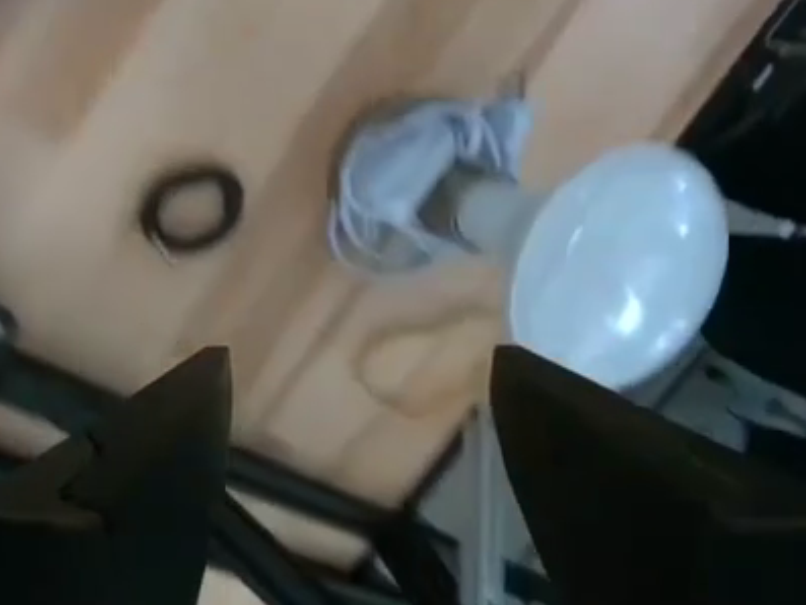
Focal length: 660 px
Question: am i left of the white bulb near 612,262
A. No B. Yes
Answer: B. Yes

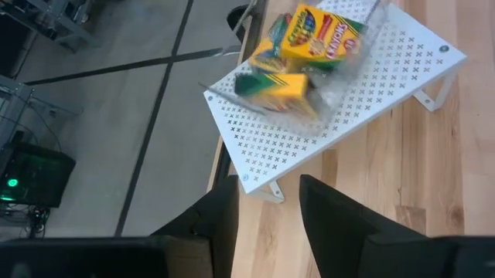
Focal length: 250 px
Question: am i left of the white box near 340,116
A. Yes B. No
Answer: A. Yes

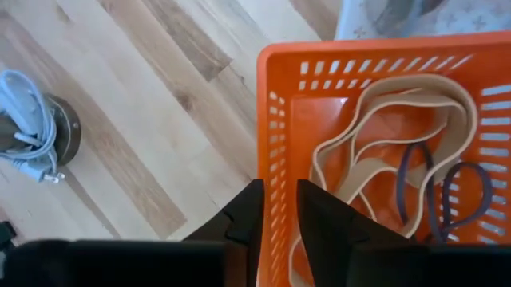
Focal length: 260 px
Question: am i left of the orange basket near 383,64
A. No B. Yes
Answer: B. Yes

